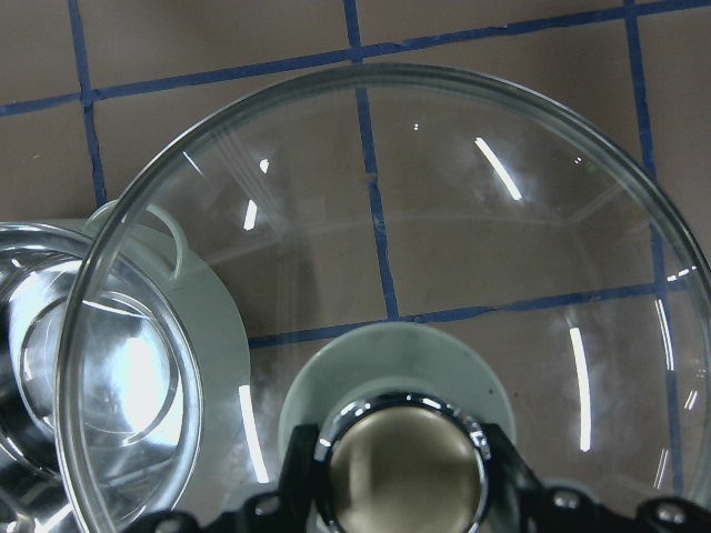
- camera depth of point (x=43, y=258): 37.8 cm
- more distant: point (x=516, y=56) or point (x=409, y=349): point (x=516, y=56)
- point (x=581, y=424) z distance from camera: 45.3 cm
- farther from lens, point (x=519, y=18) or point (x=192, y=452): point (x=519, y=18)
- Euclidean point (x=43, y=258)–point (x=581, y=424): 45.7 cm
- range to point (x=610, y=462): 45.1 cm
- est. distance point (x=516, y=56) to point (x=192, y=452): 40.3 cm
